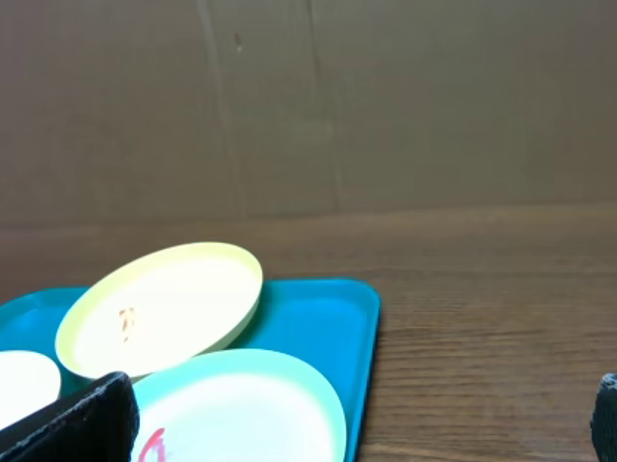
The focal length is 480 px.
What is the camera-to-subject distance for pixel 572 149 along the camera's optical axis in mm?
530

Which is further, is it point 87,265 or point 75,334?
point 87,265

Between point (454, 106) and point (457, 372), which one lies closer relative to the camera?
point (457, 372)

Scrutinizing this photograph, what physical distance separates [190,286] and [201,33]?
32.0 cm

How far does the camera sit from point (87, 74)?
68.1 centimetres

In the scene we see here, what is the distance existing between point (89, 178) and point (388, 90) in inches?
18.60

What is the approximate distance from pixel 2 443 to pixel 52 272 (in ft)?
2.090

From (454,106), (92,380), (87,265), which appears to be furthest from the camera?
(87,265)

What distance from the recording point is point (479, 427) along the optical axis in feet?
0.977

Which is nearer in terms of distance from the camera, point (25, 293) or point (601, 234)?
point (601, 234)

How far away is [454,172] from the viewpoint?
0.586 metres

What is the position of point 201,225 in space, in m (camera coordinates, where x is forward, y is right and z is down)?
(0.703, -0.150, -0.008)

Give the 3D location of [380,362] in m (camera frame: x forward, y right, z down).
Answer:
(0.373, 0.058, 0.104)

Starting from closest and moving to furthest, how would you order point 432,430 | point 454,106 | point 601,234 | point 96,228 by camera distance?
point 432,430 < point 601,234 < point 454,106 < point 96,228

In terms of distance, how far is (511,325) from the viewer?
37.8cm

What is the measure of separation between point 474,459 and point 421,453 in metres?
0.032

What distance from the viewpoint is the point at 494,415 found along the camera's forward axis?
0.303 m

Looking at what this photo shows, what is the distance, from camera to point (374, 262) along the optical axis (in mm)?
514

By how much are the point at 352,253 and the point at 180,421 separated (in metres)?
0.263

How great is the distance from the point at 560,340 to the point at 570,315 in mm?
36

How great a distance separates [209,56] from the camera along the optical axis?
0.618 meters

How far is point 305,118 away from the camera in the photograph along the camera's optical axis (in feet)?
2.017

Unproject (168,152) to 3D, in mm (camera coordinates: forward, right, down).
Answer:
(696, -194, -111)
